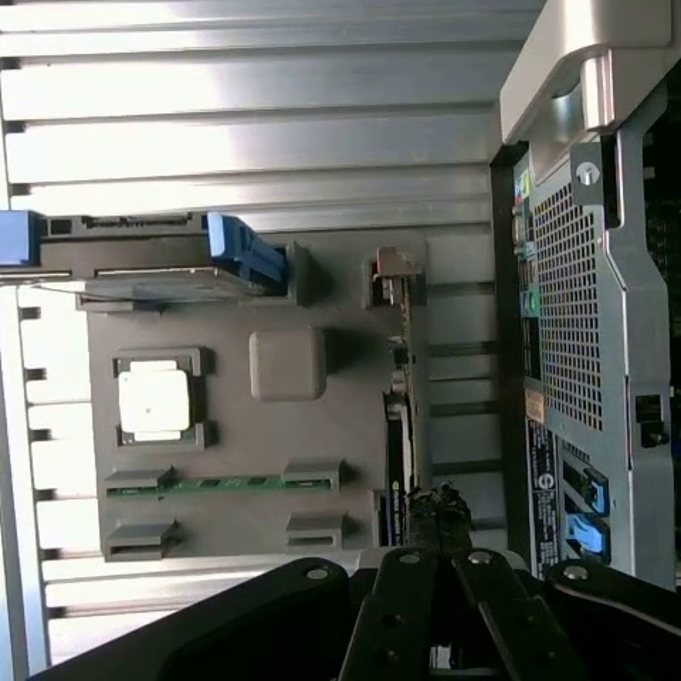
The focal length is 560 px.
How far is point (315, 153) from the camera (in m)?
0.362
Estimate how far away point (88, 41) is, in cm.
35.5
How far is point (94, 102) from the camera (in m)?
0.356
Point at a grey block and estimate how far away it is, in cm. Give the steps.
Pixel: (288, 369)
Opposite edges: (250, 363), (325, 363)
Apparent size = 325 - 250 = 75 px
Physical size ~ 3.0 cm
Depth = focal length * physical size / apparent size = 560 * 3.0 / 75 = 22.4 cm
